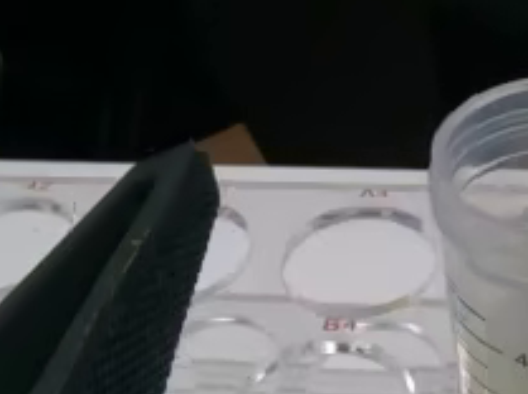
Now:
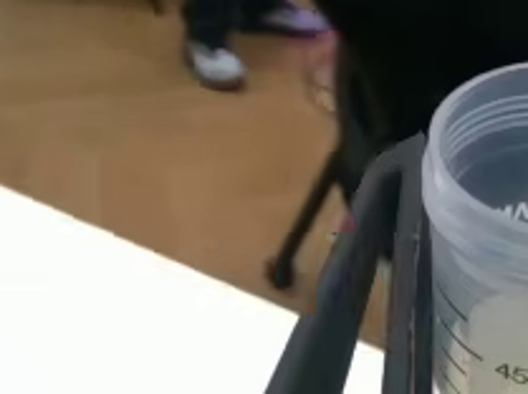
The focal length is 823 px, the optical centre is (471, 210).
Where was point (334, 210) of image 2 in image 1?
hidden
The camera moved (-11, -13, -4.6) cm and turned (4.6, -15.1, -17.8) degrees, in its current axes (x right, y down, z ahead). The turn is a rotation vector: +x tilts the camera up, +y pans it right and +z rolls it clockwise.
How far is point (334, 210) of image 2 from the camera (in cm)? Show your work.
Same point in image 1: hidden, so can't triangulate
Depth by eye: about 171.4 cm
